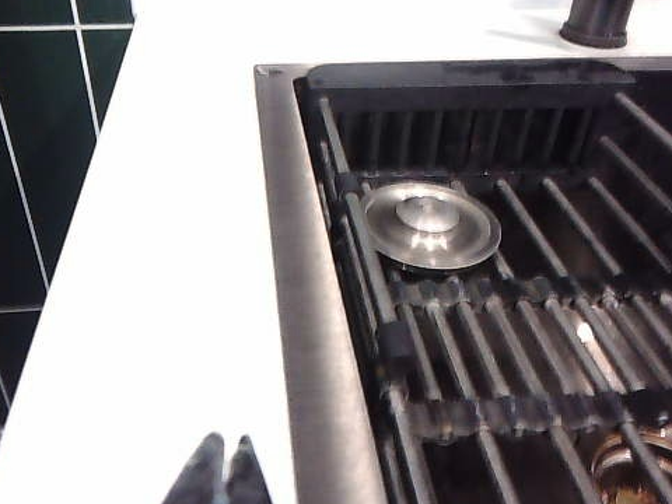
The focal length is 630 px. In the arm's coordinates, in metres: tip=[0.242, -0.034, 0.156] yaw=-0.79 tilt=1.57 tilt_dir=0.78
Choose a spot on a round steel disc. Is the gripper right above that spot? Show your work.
Round steel disc: at (429, 223)
Where the gripper would land: below the image
Offset right in the image ~ 0.085 m
Offset up in the image ~ 0.252 m
Image right, in the arm's axes = (cos(yaw), sin(yaw)) = (cos(-0.79), sin(-0.79)) = (0.704, -0.710)
Image up, in the arm's axes = (-sin(yaw), cos(yaw)) = (0.710, 0.704)
Move = offset right * image right + offset up * image up = 0.085 * (0.704, -0.710) + 0.252 * (0.710, 0.704) = (0.239, 0.117) m
New position = tip + move = (0.242, -0.034) + (0.239, 0.117) = (0.481, 0.083) m
Distance to move = sqrt(0.239**2 + 0.117**2) = 0.266 m
Lined up (within 0.02 m)? 0.266 >= 0.02, so no
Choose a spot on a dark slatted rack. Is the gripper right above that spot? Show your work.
Dark slatted rack: at (531, 342)
Where the gripper would land: below the image
Offset right in the image ~ 0.128 m
Offset up in the image ~ 0.187 m
Image right, in the arm's axes = (cos(yaw), sin(yaw)) = (cos(-0.79), sin(-0.79)) = (0.704, -0.710)
Image up, in the arm's axes = (-sin(yaw), cos(yaw)) = (0.710, 0.704)
Move = offset right * image right + offset up * image up = 0.128 * (0.704, -0.710) + 0.187 * (0.710, 0.704) = (0.223, 0.041) m
New position = tip + move = (0.242, -0.034) + (0.223, 0.041) = (0.465, 0.007) m
Distance to move = sqrt(0.223**2 + 0.041**2) = 0.227 m
Lined up (within 0.02 m)? 0.227 >= 0.02, so no
